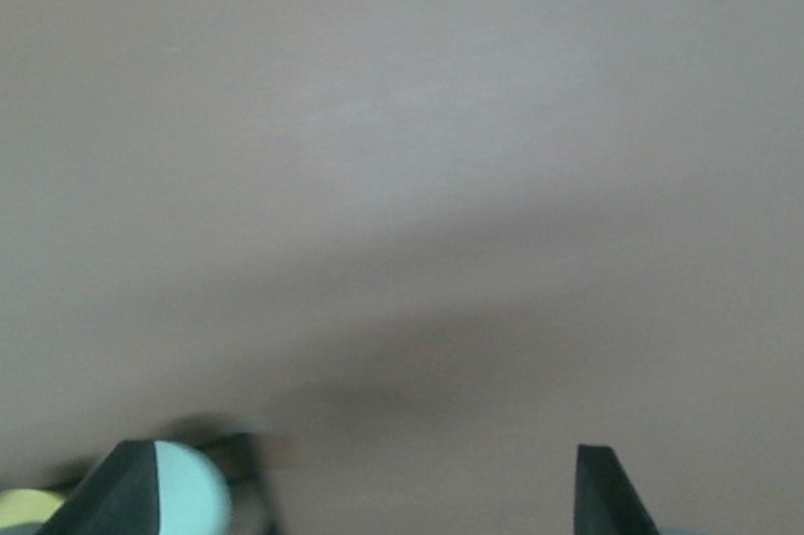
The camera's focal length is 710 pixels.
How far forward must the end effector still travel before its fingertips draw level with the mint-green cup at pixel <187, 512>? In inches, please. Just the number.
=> 7.7
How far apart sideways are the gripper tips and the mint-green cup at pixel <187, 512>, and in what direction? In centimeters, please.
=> left: 11.0
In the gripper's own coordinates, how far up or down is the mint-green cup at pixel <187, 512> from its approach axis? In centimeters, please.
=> down: 12.7
